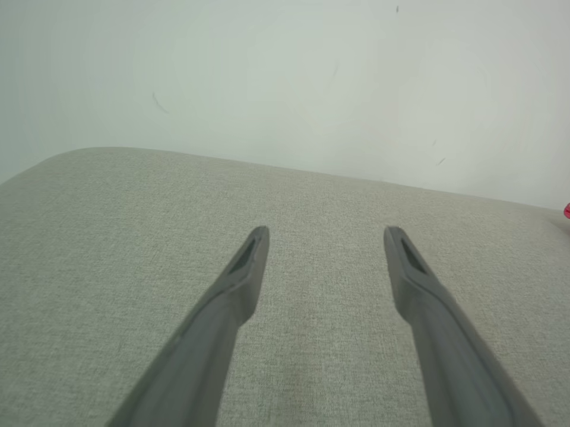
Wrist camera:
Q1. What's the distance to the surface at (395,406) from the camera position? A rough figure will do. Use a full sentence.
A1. The surface at (395,406) lies at roughly 167 mm from the camera.

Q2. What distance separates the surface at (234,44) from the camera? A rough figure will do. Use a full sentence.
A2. The estimated depth of the surface at (234,44) from the camera is 478 mm.

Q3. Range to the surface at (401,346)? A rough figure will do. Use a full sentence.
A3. The distance between the lens and the surface at (401,346) is 195 mm.

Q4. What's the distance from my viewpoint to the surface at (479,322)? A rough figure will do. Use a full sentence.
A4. The camera's distance to the surface at (479,322) comes out to 215 mm.

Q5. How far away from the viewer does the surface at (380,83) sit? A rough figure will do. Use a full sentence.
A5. The depth of the surface at (380,83) is 495 mm.

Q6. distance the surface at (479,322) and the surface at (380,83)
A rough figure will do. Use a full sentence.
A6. The distance from the surface at (479,322) to the surface at (380,83) is 429 mm.

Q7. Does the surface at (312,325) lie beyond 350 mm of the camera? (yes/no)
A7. No

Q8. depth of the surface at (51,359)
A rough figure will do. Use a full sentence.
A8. Along the camera's viewing axis, the surface at (51,359) is 179 mm out.

